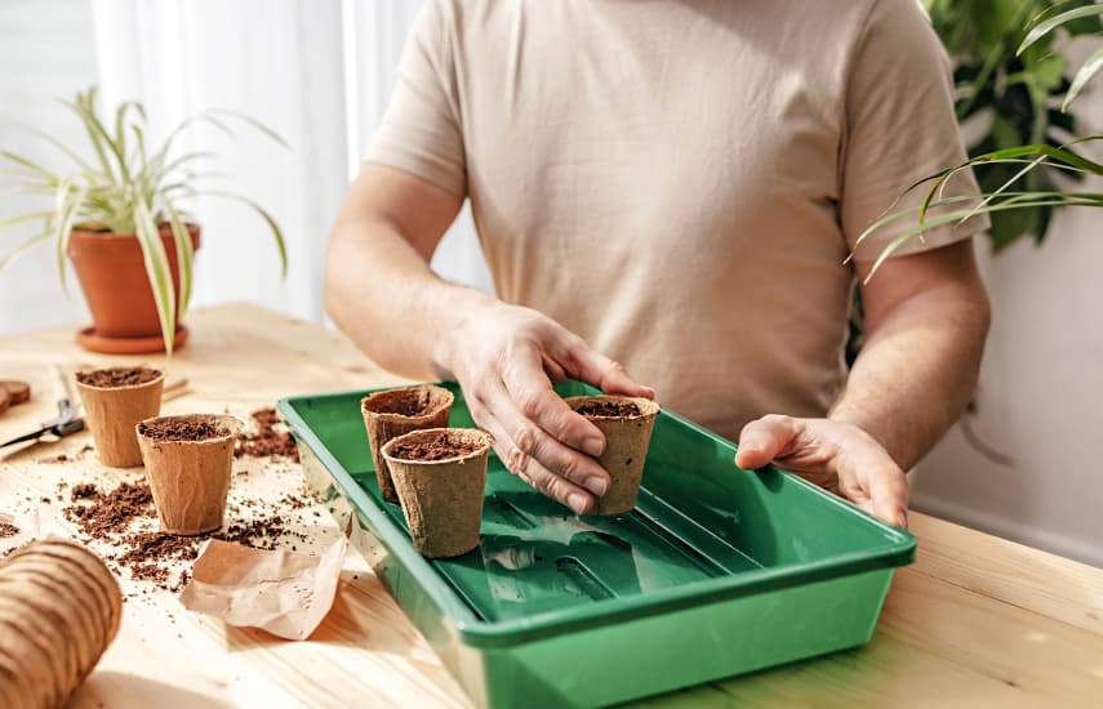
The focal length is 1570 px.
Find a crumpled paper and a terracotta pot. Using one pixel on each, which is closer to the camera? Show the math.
Crumpled paper: pixel (265, 587), depth ~ 92.0 cm
Terracotta pot: pixel (121, 280), depth ~ 148.2 cm
Comparison: 92.0 < 148.2
Closer to the camera: crumpled paper
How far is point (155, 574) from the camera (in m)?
0.96
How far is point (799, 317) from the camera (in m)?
1.33
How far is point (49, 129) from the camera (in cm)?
185.0
